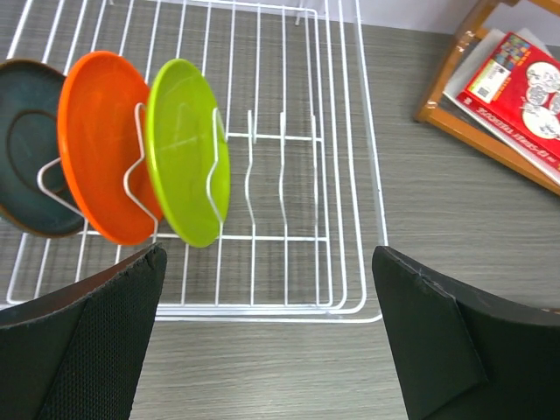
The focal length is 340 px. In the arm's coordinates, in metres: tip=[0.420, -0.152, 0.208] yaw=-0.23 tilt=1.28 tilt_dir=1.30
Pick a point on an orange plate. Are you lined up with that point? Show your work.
Orange plate: at (105, 143)
Where the gripper would land, going straight down: (248, 308)
Gap right in the image ≈ -0.114 m
Gap up in the image ≈ 0.103 m
Image right, in the arm's axes = (cos(yaw), sin(yaw)) = (cos(-0.23), sin(-0.23)) = (0.974, -0.228)
Image up, in the arm's axes = (-sin(yaw), cos(yaw)) = (0.228, 0.974)
Move = gap right × image right + gap up × image up = -0.114 × (0.974, -0.228) + 0.103 × (0.228, 0.974) = (-0.088, 0.126) m
Goal = tip + move = (0.420, -0.152) + (-0.088, 0.126) = (0.332, -0.026) m
Length of the move = √((-0.088)² + 0.126²) = 0.154 m
Lined up (within 0.02 m)? 0.154 ≥ 0.02, so no
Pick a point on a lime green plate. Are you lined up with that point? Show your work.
Lime green plate: at (188, 162)
Where the gripper would land, going straight down: (248, 308)
Gap right in the image ≈ -0.054 m
Gap up in the image ≈ 0.094 m
Image right, in the arm's axes = (cos(yaw), sin(yaw)) = (cos(-0.23), sin(-0.23)) = (0.974, -0.228)
Image up, in the arm's axes = (-sin(yaw), cos(yaw)) = (0.228, 0.974)
Move = gap right × image right + gap up × image up = -0.054 × (0.974, -0.228) + 0.094 × (0.228, 0.974) = (-0.031, 0.104) m
Goal = tip + move = (0.420, -0.152) + (-0.031, 0.104) = (0.389, -0.048) m
Length of the move = √((-0.031)² + 0.104²) = 0.109 m
Lined up (within 0.02 m)? 0.109 ≥ 0.02, so no
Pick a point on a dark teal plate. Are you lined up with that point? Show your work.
Dark teal plate: at (31, 149)
Where the gripper would land, going straight down: (248, 308)
Gap right in the image ≈ -0.173 m
Gap up in the image ≈ 0.102 m
Image right, in the arm's axes = (cos(yaw), sin(yaw)) = (cos(-0.23), sin(-0.23)) = (0.974, -0.228)
Image up, in the arm's axes = (-sin(yaw), cos(yaw)) = (0.228, 0.974)
Move = gap right × image right + gap up × image up = -0.173 × (0.974, -0.228) + 0.102 × (0.228, 0.974) = (-0.145, 0.139) m
Goal = tip + move = (0.420, -0.152) + (-0.145, 0.139) = (0.275, -0.013) m
Length of the move = √((-0.145)² + 0.139²) = 0.201 m
Lined up (within 0.02 m)? 0.201 ≥ 0.02, so no
